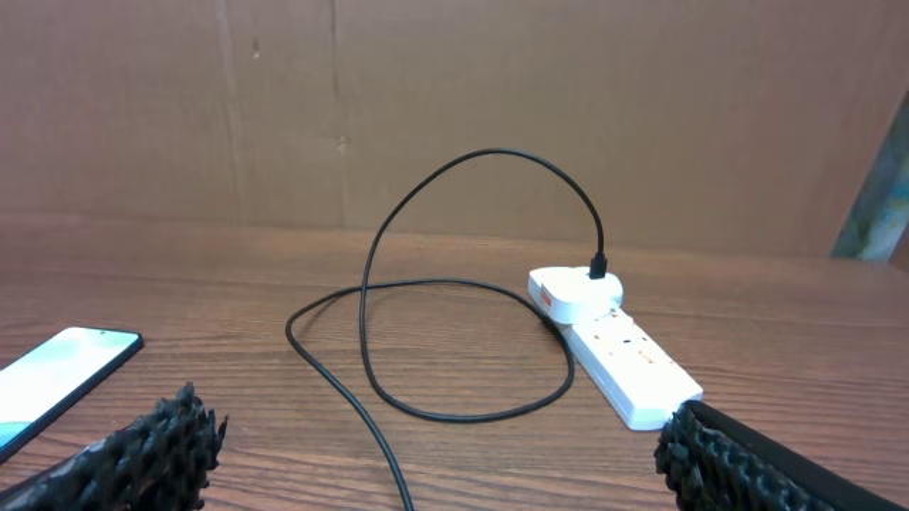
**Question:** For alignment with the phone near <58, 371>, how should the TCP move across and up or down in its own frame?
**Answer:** 30.4 centimeters to the left, 15.8 centimeters down

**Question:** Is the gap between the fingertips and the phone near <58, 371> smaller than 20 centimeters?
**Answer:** no

